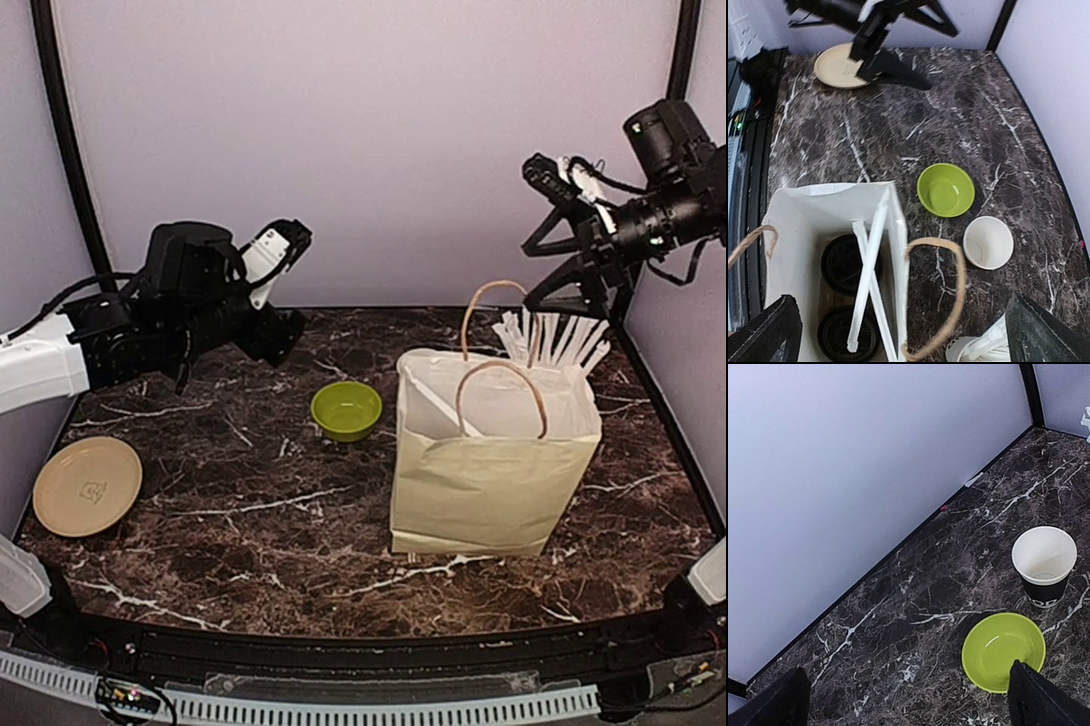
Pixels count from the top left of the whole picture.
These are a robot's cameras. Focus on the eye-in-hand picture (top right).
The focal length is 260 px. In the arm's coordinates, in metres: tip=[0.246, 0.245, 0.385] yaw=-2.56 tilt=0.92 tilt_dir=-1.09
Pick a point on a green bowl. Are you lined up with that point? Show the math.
Green bowl: pixel (946, 190)
Going straight down, the gripper lands at: (877, 305)
Offset right in the image ~ 0.136 m
Offset up in the image ~ 0.229 m
Image right, in the arm's axes = (cos(yaw), sin(yaw)) = (cos(-2.56), sin(-2.56)) = (-0.836, -0.549)
Image up, in the arm's axes = (-sin(yaw), cos(yaw)) = (0.549, -0.836)
Move = offset right * image right + offset up * image up = 0.136 * (-0.836, -0.549) + 0.229 * (0.549, -0.836) = (0.012, -0.266) m
Target = tip + move = (0.246, 0.245) + (0.012, -0.266) = (0.258, -0.021) m
Distance to move = sqrt(0.012**2 + (-0.266)**2) = 0.266 m
Lined up (within 0.02 m)? 0.266 >= 0.02, so no
